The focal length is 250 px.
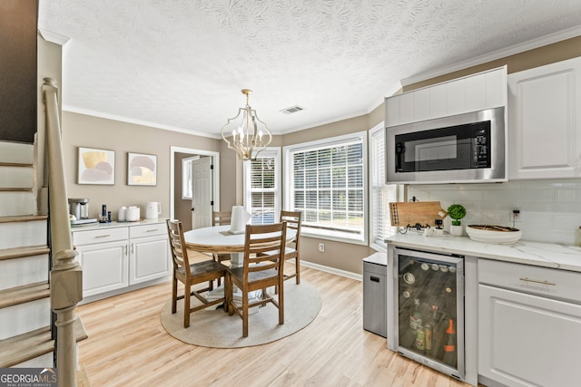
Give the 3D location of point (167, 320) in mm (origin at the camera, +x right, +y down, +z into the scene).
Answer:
(-1247, 1289, 2490)

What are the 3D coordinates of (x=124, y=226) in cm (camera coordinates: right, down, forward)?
(-214, 42, 317)

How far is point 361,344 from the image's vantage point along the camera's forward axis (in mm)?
2113

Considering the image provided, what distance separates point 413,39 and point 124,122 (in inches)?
153

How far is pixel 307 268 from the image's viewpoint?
413cm

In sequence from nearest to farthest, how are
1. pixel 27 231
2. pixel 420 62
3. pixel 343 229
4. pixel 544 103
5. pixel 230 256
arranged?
pixel 27 231 < pixel 544 103 < pixel 420 62 < pixel 230 256 < pixel 343 229

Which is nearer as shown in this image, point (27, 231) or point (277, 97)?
point (27, 231)

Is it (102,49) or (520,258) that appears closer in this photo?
(520,258)

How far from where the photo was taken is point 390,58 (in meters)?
2.15

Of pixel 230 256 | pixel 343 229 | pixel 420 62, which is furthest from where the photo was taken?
pixel 343 229

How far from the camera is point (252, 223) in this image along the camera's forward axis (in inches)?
180

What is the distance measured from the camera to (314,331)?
7.60 feet

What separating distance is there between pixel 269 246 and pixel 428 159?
159cm

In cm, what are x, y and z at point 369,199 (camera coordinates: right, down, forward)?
(112, 9, 345)

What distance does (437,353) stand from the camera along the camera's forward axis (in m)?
1.82

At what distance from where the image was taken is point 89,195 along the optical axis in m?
3.38

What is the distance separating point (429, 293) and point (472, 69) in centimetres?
197

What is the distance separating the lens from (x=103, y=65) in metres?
2.23

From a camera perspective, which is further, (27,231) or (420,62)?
(420,62)

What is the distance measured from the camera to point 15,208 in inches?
60.2

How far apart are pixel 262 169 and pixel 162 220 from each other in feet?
6.38

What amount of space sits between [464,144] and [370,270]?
4.34 feet

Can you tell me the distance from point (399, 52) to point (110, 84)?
9.45 feet
